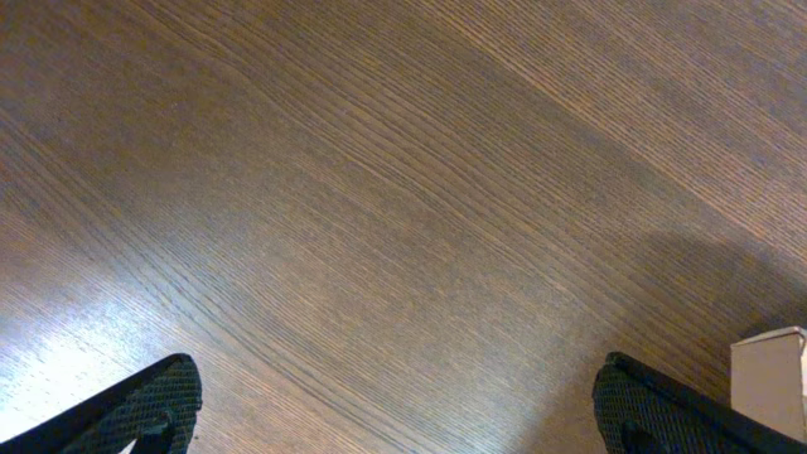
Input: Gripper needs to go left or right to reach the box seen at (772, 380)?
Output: right
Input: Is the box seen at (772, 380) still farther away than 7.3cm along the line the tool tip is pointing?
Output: yes
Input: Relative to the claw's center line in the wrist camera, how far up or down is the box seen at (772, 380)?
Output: down 10.8cm
